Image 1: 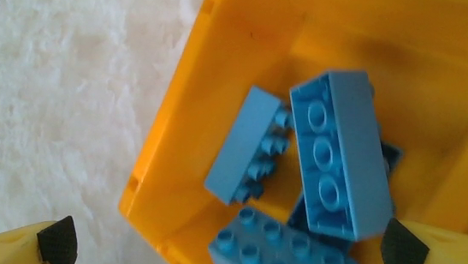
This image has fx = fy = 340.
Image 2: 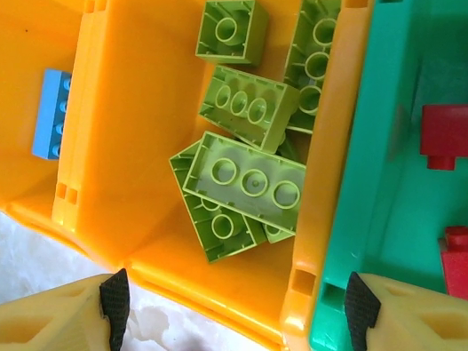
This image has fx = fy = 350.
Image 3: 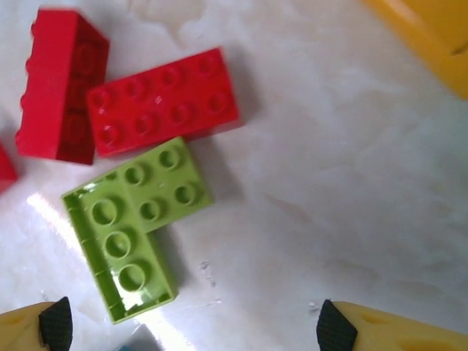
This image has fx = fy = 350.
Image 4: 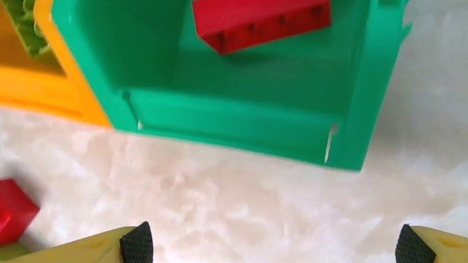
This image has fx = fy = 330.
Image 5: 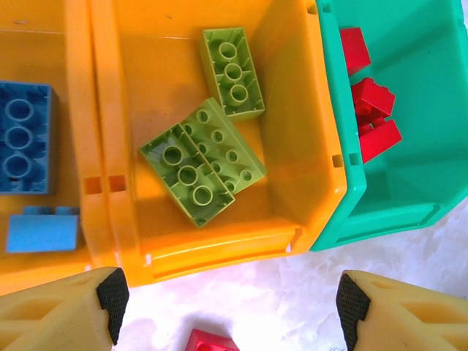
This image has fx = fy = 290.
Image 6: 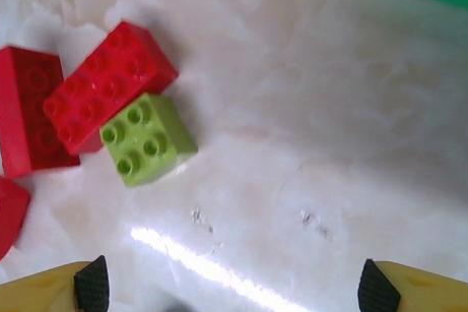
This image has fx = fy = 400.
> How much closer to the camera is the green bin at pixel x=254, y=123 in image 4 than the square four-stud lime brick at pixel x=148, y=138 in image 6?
31 millimeters
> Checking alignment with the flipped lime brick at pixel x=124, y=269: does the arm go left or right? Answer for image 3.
Left
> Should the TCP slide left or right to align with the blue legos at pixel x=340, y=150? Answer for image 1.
Right
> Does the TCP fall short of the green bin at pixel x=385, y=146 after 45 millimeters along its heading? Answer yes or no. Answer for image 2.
No
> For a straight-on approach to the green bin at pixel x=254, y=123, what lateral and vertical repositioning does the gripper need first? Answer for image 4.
Left by 7 millimeters, up by 9 millimeters
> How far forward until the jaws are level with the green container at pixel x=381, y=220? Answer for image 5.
About 107 millimeters
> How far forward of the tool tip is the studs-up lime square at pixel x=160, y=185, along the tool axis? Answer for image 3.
About 64 millimeters
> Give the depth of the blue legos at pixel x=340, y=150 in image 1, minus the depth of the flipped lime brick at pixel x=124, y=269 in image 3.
-27 millimeters
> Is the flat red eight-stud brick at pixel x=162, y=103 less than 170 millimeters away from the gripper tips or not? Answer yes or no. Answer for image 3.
Yes
